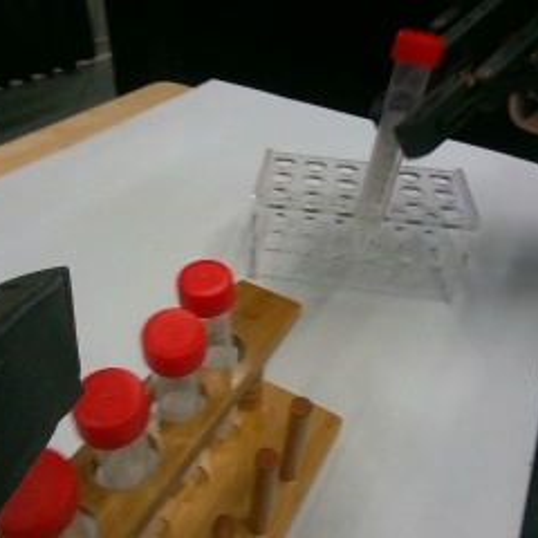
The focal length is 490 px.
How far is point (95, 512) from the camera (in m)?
0.156
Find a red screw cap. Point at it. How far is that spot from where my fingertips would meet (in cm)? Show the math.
Where the fingertips would meet: at (306, 302), depth ≈ 11.4 cm
Red screw cap: at (207, 283), depth ≈ 17.4 cm
Ahead = object depth - fingertip depth = 17.4 - 11.4 = 6.0 cm
Right of the fingertips ≈ -3.0 cm
Down from the fingertips ≈ -0.3 cm
Straight-line distance = sqrt(ahead^2 + right^2 + down^2) = sqrt(6.0^2 + (-3.0)^2 + (-0.3)^2) = 6.7 cm
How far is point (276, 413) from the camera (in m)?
0.269
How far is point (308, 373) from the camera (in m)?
0.310
